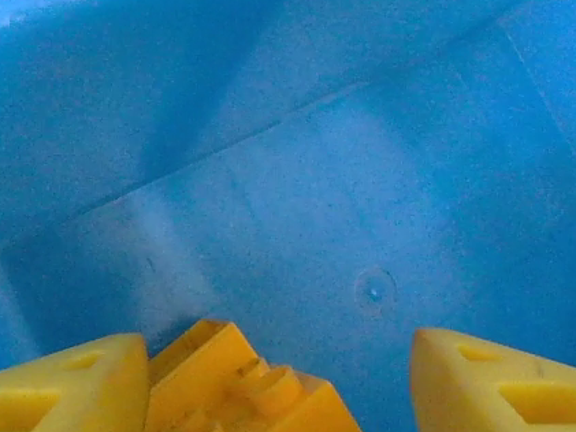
Q: Which vertical direction in the image should the gripper move in to avoid contact with the orange brick near column 246, row 428?
A: Up
Q: which way vertically in the image should the gripper go to back away from the blue bin near column 110, row 6, down or up?
A: Down
Q: If you use the orange brick near column 246, row 428 as a reference, is the blue bin near column 110, row 6 on the left or the right in the photo?
A: Left
Q: Suppose the orange brick near column 246, row 428 doesn't move. Would the blue bin near column 110, row 6 have to travel farther from the camera or closer to the camera to reach it?
A: Farther
